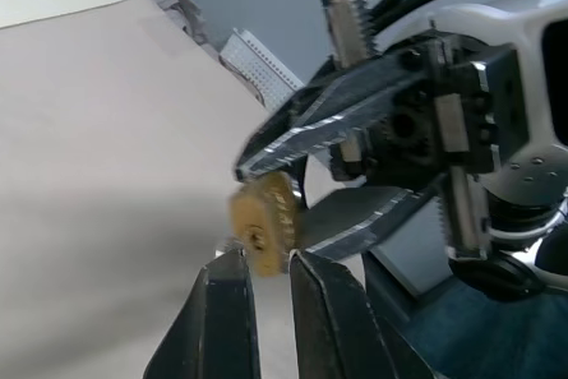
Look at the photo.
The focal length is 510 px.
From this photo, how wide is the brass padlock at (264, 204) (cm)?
Around 1.7 cm across.
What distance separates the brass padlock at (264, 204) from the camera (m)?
Somewhere near 0.127 m.
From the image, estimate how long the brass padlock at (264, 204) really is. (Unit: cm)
I'd guess 2.6 cm.
